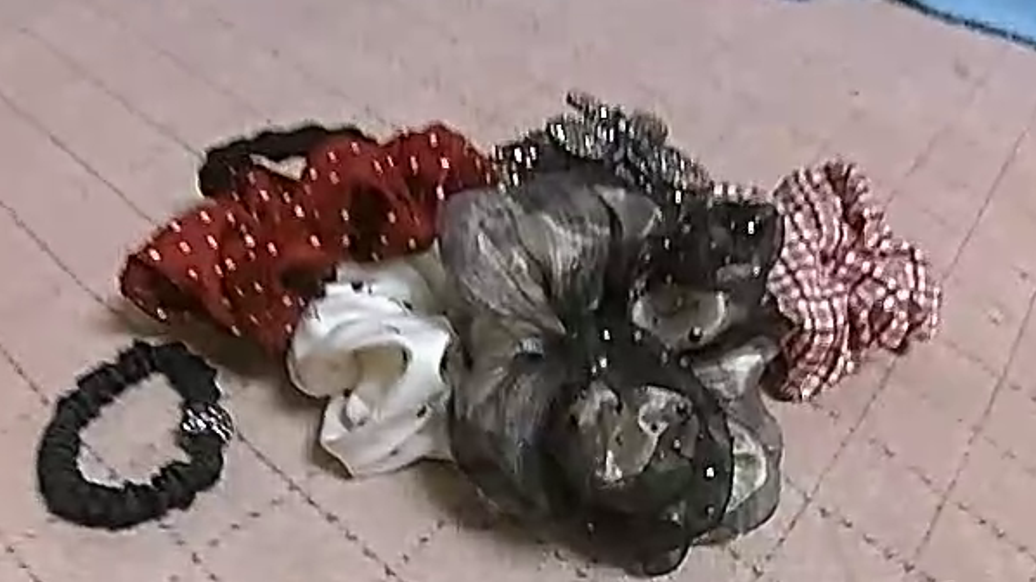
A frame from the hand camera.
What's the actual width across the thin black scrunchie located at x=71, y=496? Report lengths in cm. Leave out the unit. 5.1
